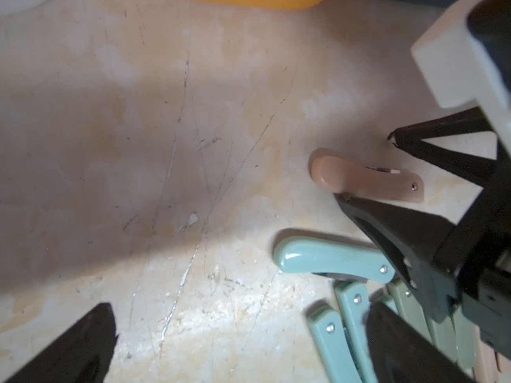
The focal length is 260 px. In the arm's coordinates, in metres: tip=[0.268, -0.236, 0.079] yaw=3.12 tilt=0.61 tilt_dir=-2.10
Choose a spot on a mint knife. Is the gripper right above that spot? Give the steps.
Mint knife: pixel (330, 260)
Where the gripper would land: (200, 263)
Error right in the image: about 0.088 m
Error up in the image: about -0.004 m
Image right, in the arm's axes = (cos(yaw), sin(yaw)) = (cos(3.12), sin(3.12)) = (-1.000, 0.022)
Image up, in the arm's axes = (-sin(yaw), cos(yaw)) = (-0.022, -1.000)
Move = error right * image right + error up * image up = 0.088 * (-1.000, 0.022) + (-0.004) * (-0.022, -1.000) = (-0.088, 0.006) m
New position = tip + move = (0.268, -0.236) + (-0.088, 0.006) = (0.180, -0.230) m
Length of the move = sqrt((-0.088)^2 + 0.006^2) = 0.088 m
Lined up (within 0.02 m)? 0.088 >= 0.02, so no
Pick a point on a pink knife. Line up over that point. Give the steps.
Pink knife: pixel (359, 178)
Where the gripper would land: (200, 263)
Error right in the image: about 0.113 m
Error up in the image: about 0.048 m
Image right, in the arm's axes = (cos(yaw), sin(yaw)) = (cos(3.12), sin(3.12)) = (-1.000, 0.022)
Image up, in the arm's axes = (-sin(yaw), cos(yaw)) = (-0.022, -1.000)
Move = error right * image right + error up * image up = 0.113 * (-1.000, 0.022) + 0.048 * (-0.022, -1.000) = (-0.114, -0.046) m
New position = tip + move = (0.268, -0.236) + (-0.114, -0.046) = (0.154, -0.282) m
Length of the move = sqrt((-0.114)^2 + (-0.046)^2) = 0.123 m
Lined up already (within 0.02 m)? 0.123 >= 0.02, so no
